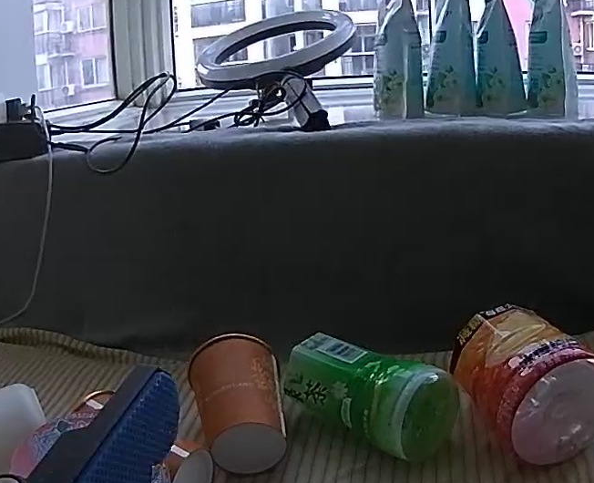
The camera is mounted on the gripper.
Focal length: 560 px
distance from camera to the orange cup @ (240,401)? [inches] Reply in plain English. I'd say 14.2 in.
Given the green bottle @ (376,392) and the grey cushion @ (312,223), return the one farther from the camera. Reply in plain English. That would be the grey cushion.
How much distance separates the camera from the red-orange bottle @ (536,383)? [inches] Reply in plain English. Looks like 11.8 in.
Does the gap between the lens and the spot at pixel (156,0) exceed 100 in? no
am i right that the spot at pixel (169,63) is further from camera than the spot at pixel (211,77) yes
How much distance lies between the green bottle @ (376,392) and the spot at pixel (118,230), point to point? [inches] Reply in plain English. Around 13.1 in.
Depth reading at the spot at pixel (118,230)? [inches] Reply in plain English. The camera is 22.1 in from the spot at pixel (118,230).
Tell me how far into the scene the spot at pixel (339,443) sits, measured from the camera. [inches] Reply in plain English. That's 15.3 in.
